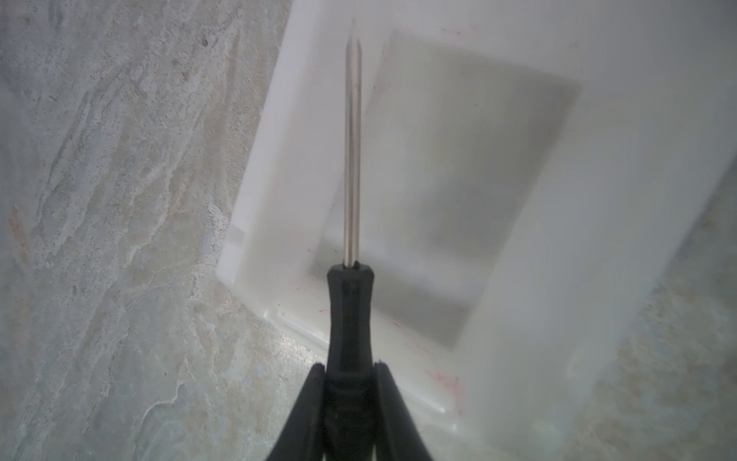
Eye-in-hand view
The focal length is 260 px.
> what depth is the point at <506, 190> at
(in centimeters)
12.8
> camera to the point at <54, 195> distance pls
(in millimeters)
241
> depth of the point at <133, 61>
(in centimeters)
20.4
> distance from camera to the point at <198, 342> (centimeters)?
19.2
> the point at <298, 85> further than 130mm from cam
No
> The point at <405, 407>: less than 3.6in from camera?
Yes
